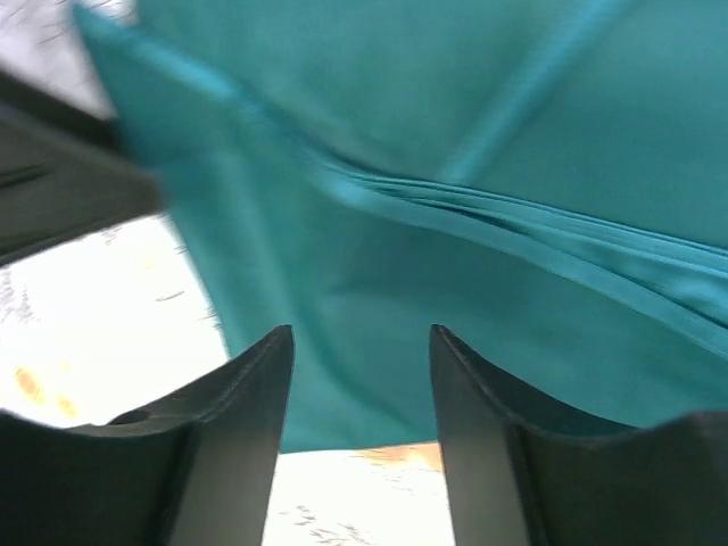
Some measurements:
point (479,200) or point (287,331) farther away - point (479,200)
depth difference (point (499,364) farther than point (629,233)) - 3 cm
more distant: point (528,261) or point (254,423) - point (528,261)
point (91,187) observed depth - 15 cm
